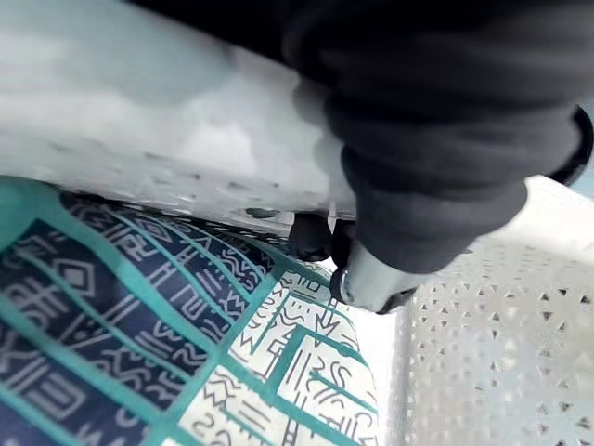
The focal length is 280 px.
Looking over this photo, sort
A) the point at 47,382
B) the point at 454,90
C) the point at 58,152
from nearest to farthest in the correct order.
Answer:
the point at 454,90 → the point at 58,152 → the point at 47,382

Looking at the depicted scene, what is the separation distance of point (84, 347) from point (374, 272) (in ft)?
0.378

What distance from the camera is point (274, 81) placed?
0.058 meters

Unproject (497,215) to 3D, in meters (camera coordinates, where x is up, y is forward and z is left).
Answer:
(0.004, 0.064, -0.045)

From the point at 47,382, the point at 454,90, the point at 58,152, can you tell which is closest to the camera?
the point at 454,90

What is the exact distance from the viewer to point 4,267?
0.082 meters

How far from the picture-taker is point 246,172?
6.7 centimetres

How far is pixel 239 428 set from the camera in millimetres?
111

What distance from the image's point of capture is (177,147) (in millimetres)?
61

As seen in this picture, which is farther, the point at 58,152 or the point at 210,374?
the point at 210,374

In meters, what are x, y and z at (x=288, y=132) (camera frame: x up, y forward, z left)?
(0.022, 0.062, 0.003)

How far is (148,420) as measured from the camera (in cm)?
10.6

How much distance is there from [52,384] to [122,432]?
0.030 metres

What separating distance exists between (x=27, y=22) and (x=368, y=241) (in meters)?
0.082

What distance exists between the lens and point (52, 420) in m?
0.091

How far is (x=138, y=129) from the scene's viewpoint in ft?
0.190

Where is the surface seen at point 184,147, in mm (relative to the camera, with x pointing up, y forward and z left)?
(19, 62, 26)

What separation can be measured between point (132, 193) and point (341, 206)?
81 mm

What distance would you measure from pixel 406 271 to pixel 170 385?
4.10 inches

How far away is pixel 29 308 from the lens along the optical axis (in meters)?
0.103

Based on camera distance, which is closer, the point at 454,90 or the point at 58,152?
the point at 454,90

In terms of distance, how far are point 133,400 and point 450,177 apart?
0.132m

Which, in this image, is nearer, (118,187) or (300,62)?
(300,62)
